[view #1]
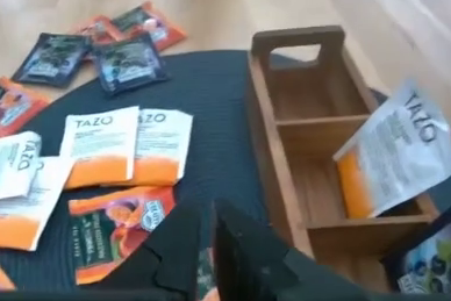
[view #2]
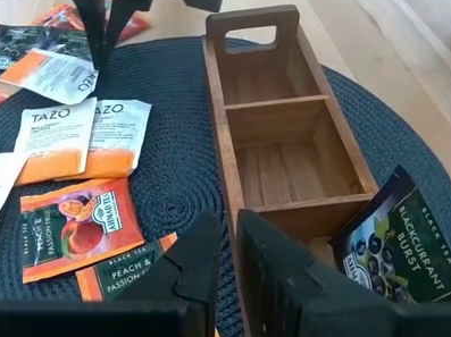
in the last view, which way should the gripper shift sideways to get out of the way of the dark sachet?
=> left
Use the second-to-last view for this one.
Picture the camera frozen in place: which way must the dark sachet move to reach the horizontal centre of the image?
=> right
